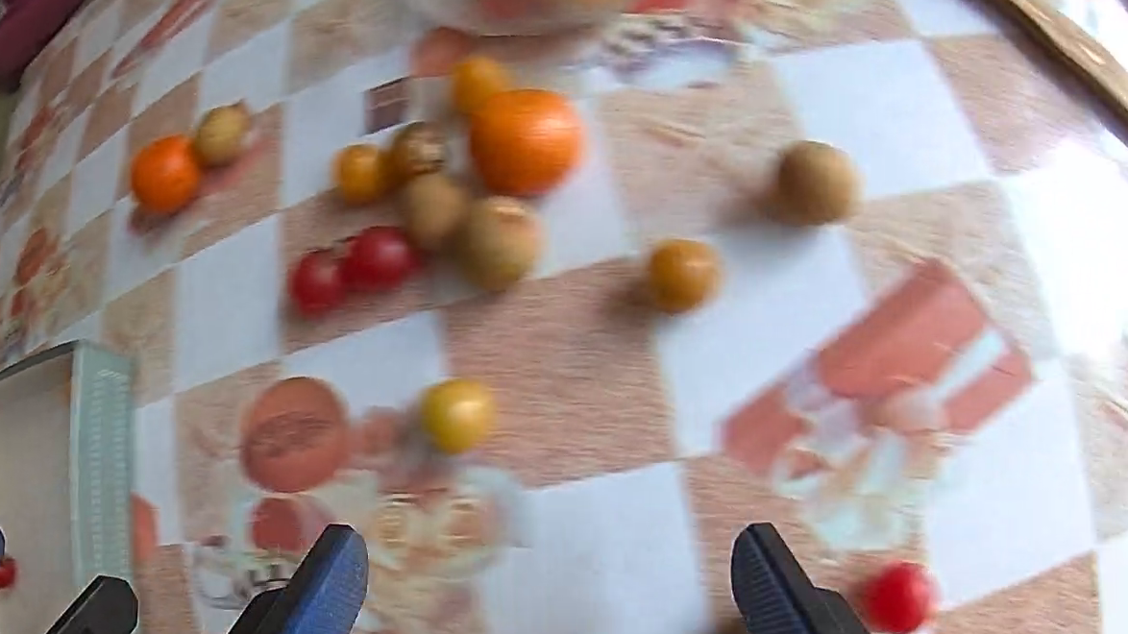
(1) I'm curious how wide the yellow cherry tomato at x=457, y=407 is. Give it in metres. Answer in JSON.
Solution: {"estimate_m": 0.021}
